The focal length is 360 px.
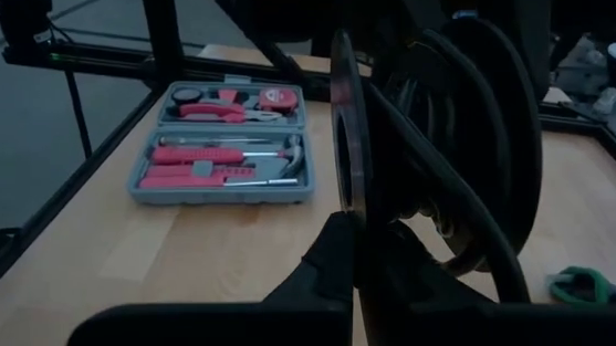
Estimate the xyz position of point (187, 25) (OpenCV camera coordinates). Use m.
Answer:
(-0.950, -1.163, 2.839)

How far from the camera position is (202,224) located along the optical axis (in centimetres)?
38.3

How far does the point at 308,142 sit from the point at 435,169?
391mm

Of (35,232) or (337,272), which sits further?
(35,232)

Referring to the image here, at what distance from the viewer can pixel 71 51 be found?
24.80 inches

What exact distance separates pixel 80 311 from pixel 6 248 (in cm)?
10.3

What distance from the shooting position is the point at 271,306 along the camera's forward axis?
1.41 inches

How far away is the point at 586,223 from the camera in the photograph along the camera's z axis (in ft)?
1.416

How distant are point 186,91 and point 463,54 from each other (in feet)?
1.703

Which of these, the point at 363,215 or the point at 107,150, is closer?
the point at 363,215

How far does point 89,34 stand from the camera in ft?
8.934

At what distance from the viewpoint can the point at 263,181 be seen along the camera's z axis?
414 millimetres

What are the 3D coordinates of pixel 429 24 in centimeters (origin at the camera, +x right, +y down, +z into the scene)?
(4.1, -5.0, 11.9)

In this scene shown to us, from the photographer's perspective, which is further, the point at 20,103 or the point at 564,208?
the point at 20,103

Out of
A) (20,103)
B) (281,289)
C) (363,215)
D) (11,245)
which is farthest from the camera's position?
(20,103)

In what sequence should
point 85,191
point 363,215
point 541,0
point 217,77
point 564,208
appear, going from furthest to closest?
point 217,77
point 564,208
point 85,191
point 541,0
point 363,215

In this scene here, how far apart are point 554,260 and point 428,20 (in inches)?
14.92

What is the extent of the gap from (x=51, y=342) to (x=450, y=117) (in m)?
0.334

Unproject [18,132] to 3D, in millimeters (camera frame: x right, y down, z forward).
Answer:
(-1374, -195, 1731)

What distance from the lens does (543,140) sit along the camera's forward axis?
575 millimetres

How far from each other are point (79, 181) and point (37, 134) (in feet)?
5.501

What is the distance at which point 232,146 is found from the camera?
46.2 cm

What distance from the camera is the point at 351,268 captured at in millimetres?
71
